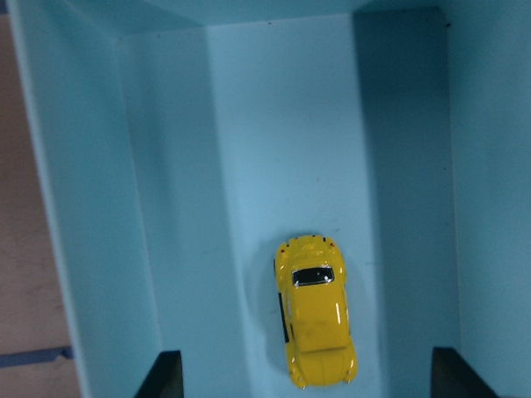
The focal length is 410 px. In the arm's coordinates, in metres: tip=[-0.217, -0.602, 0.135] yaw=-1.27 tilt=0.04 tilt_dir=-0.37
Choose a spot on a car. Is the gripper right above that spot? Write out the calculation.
Car: at (310, 274)
Going straight down, the gripper lands at: (290, 296)
Offset right in the picture ~ 0.012 m
Offset up in the picture ~ 0.013 m
Picture right, in the arm's axes = (cos(yaw), sin(yaw)) = (cos(-1.27), sin(-1.27)) = (0.296, -0.955)
Picture up, in the arm's axes = (-sin(yaw), cos(yaw)) = (0.955, 0.296)
Move = offset right * picture right + offset up * picture up = 0.012 * (0.296, -0.955) + 0.013 * (0.955, 0.296) = (0.016, -0.008) m
New position = tip + move = (-0.217, -0.602) + (0.016, -0.008) = (-0.201, -0.610) m
Distance to move = sqrt(0.016**2 + (-0.008)**2) = 0.018 m
Lined up (within 0.02 m)? 0.018 < 0.02, so yes
